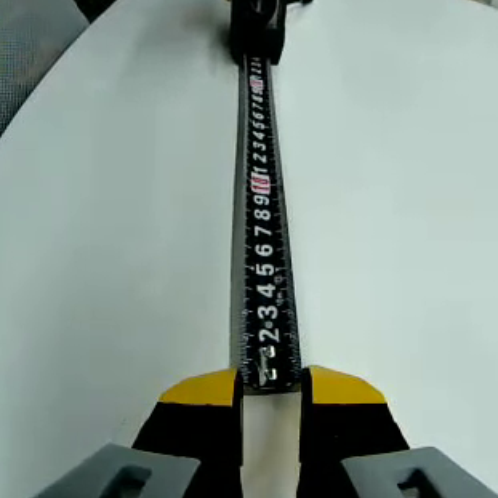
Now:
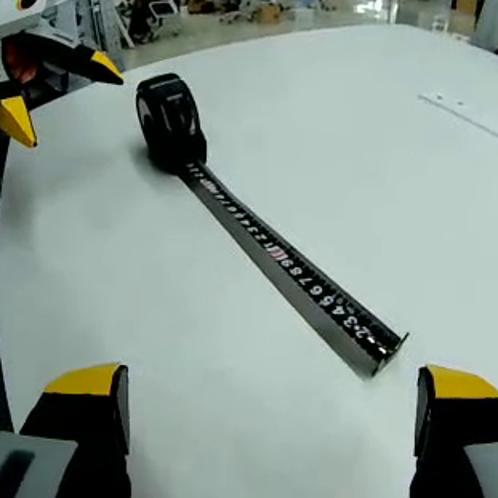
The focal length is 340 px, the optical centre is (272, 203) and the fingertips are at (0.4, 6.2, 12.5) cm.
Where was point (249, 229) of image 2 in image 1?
[254, 144]
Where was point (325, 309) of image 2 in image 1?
[252, 279]
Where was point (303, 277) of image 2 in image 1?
[263, 226]
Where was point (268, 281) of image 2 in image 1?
[232, 207]
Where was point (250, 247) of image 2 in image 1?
[241, 163]
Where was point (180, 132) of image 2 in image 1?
[255, 20]
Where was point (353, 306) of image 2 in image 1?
[285, 294]
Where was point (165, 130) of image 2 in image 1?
[243, 14]
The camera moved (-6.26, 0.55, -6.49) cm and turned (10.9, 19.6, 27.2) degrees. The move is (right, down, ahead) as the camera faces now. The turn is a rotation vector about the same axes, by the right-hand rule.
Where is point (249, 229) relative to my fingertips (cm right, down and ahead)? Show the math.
Match in image 1: (254, 144)
Lens distortion: small
Without the rotation = (254, 144) rotated by (-10.9, -19.6, -27.2) degrees = (123, 250)
Parallax in x = 123 − 249 = -126 px
Pixels from centre = 123 − 272 = -149 px
Depth = (focal length × move right − pixels from centre × move ahead) ÷ parallax = (340 × (-6.26) − (-149) × (-6.49)) ÷ (-126) = (-2128.4 − 967.01) ÷ (-126) = -3095.41 ÷ (-126) = 24.6 cm
Right of the camera = (x − centre x) × depth ÷ focal length = (249 − 272) × 24.6 ÷ 340 = -1.7 cm
Down from the camera = (y − centre y) × depth ÷ focal length = (229 − 203) × 24.6 ÷ 340 = 1.9 cm
From the fingertips = (right, down, depth) − fingertips = (-1.7, 1.9, 24.6) − (0.4, 6.2, 12.5) = (-2.1, -4.3, 12.1) cm
Between the fingers? no
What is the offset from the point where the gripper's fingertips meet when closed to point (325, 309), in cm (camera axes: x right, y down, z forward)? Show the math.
Match in image 1: (252, 279)
Lens distortion: small
Without the rotation = (252, 279) rotated by (-10.9, -19.6, -27.2) degrees = (187, 387)
Parallax in x = 187 − 325 = -138 px
Pixels from centre = 187 − 272 = -85 px
Depth = (focal length × move right − pixels from centre × move ahead) ÷ parallax = (340 × (-6.26) − (-85) × (-6.49)) ÷ (-138) = (-2128.4 − 551.65) ÷ (-138) = -2680.05 ÷ (-138) = 19.4 cm
Right of the camera ≈ 3.2 cm
Down from the camera ≈ 6.3 cm
From the fingertips = (right, down, depth) − fingertips = (3.2, 6.3, 19.4) − (0.4, 6.2, 12.5) = (2.8, 0.1, 6.9) cm
Between the fingers? no
